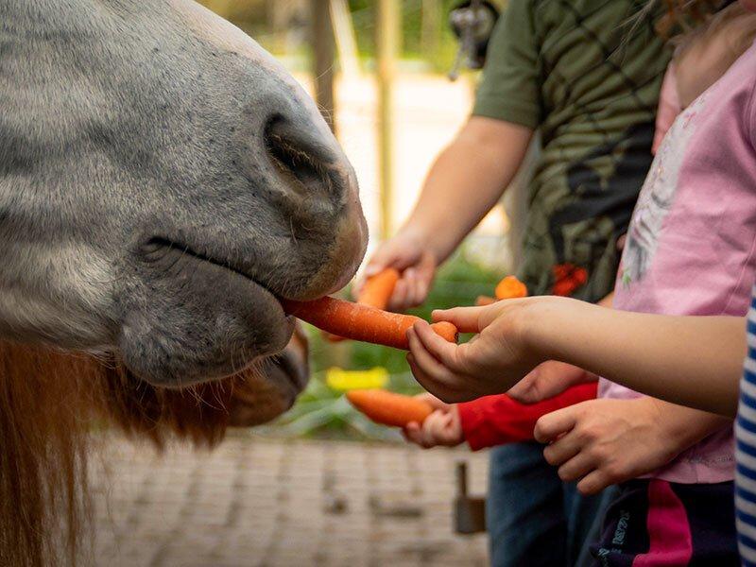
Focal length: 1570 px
Check whether the width of the orange carrot at pixel (363, 321) is under 0.9 cm.
Nope.
